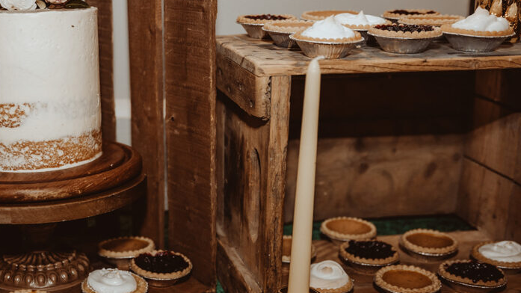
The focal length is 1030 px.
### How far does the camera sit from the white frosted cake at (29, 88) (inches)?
42.4 inches

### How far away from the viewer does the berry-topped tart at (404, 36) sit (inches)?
42.5 inches

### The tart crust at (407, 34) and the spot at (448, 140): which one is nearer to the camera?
the tart crust at (407, 34)

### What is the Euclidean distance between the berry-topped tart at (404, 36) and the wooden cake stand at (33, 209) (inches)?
16.7 inches

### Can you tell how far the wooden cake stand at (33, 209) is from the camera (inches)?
41.3 inches

